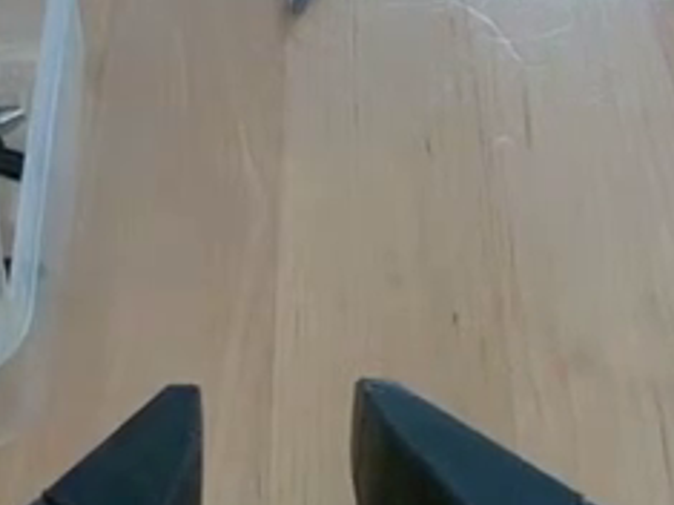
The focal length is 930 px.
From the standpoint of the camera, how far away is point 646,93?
0.241 metres

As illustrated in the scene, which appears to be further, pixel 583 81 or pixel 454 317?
pixel 583 81

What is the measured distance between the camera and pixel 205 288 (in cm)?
19.6

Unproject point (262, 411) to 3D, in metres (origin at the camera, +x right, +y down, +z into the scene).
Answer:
(-0.015, 0.031, 0.181)

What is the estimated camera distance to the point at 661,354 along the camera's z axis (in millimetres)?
198

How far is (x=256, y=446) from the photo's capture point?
6.95 inches

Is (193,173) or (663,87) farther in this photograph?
(663,87)

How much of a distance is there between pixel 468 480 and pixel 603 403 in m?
0.117

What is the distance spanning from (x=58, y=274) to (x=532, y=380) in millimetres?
99

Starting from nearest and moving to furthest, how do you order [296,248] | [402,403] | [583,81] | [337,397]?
[402,403]
[337,397]
[296,248]
[583,81]

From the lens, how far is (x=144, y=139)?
219mm

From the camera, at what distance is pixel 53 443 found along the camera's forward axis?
0.172 m

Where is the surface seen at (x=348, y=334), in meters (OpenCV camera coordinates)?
(0.001, 0.017, 0.193)

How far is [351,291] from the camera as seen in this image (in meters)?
0.200

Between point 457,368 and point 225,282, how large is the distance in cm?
5.0

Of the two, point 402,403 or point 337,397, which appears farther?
point 337,397

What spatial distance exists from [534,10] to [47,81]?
0.128m

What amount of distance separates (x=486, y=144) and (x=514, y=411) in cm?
6.9

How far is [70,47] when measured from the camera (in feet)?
0.770

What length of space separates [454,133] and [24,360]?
4.45 inches

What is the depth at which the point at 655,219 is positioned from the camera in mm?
218

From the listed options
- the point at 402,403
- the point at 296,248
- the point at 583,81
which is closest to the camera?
the point at 402,403

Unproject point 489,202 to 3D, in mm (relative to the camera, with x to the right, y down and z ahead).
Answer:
(32, -11, 217)
